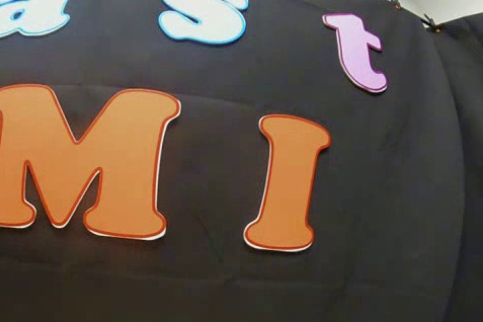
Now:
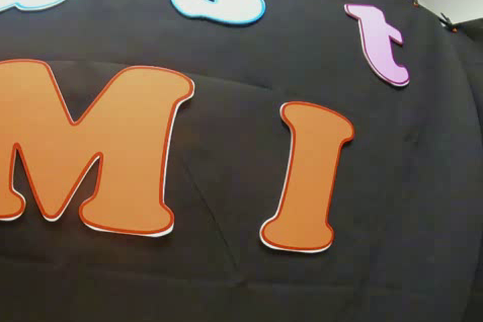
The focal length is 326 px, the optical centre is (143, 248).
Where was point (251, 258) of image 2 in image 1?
[237, 258]
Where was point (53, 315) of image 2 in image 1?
[61, 312]
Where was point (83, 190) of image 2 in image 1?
[86, 201]
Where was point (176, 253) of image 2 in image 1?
[169, 255]
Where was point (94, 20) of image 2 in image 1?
[90, 45]
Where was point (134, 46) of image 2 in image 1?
[126, 68]
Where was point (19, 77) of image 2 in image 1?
[27, 101]
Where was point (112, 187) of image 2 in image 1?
[112, 198]
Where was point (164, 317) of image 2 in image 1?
[161, 312]
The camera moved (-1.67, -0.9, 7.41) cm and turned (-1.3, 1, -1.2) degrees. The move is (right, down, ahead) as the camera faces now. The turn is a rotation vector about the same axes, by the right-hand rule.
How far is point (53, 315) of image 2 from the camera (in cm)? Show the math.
In image 1: (61, 312)
Lens distortion: too large to triangulate
Estimated depth ≈ 58.3 cm
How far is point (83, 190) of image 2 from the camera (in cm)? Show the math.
In image 1: (86, 201)
Lens distortion: too large to triangulate
Estimated depth ≈ 51.4 cm
